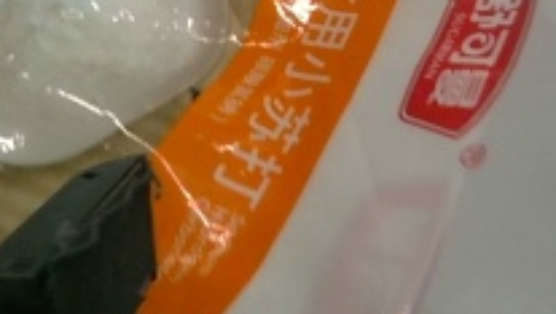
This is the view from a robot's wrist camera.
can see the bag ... Yes.
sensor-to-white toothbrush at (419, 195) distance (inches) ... No white toothbrush in view.
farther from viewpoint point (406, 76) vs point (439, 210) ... point (406, 76)
